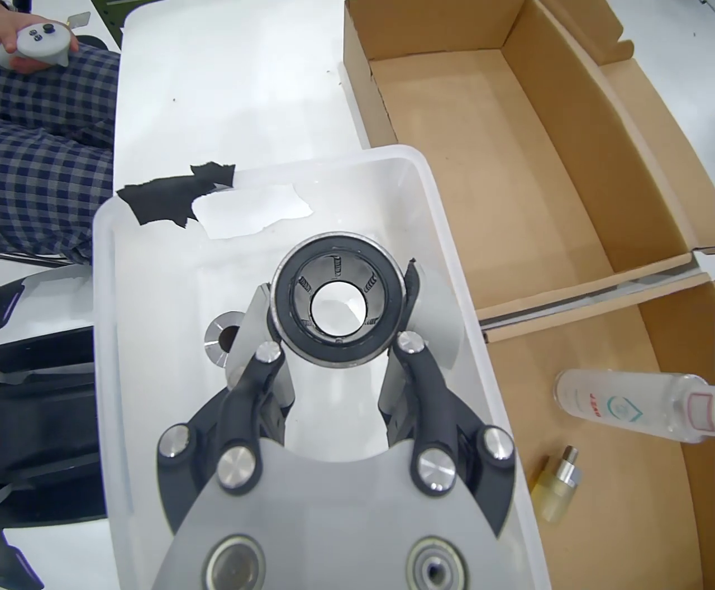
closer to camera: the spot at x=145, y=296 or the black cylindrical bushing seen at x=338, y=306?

The spot at x=145, y=296.

